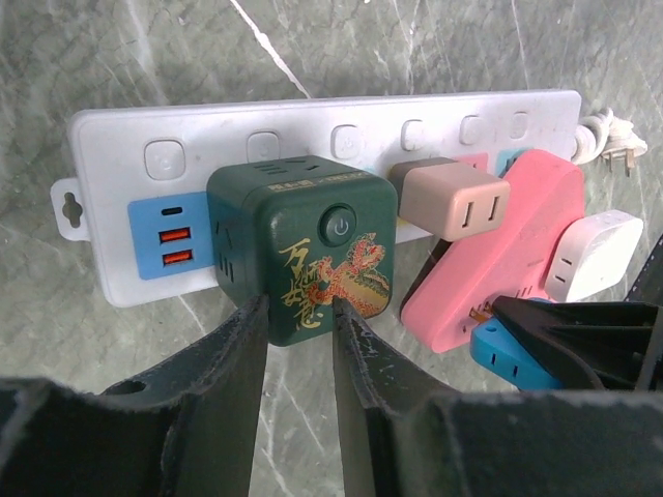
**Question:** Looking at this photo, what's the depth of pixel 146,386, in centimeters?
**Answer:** The depth of pixel 146,386 is 7.3 centimeters.

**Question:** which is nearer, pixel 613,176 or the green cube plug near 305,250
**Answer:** When pixel 613,176 and the green cube plug near 305,250 are compared by distance to the camera, the closer is the green cube plug near 305,250.

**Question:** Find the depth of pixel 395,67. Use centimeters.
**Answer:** Measured from the camera, pixel 395,67 is 27.5 centimeters away.

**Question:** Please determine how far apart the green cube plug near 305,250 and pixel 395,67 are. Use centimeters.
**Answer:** From the green cube plug near 305,250 to pixel 395,67 it is 17.6 centimeters.

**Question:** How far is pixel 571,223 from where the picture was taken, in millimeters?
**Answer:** The z-distance from the camera to pixel 571,223 is 275 millimeters.

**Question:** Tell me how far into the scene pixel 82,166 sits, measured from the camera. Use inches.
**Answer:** From the lens, pixel 82,166 is about 6.2 inches away.

